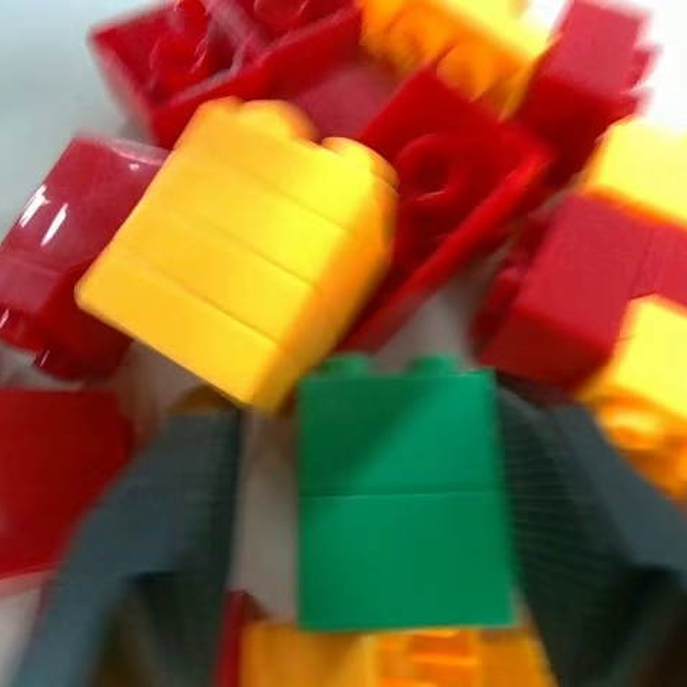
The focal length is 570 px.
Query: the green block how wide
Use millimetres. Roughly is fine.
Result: About 30 millimetres
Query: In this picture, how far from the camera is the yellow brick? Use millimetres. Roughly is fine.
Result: About 82 millimetres
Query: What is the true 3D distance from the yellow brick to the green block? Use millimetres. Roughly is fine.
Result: About 42 millimetres
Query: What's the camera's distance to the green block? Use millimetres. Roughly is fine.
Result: About 84 millimetres
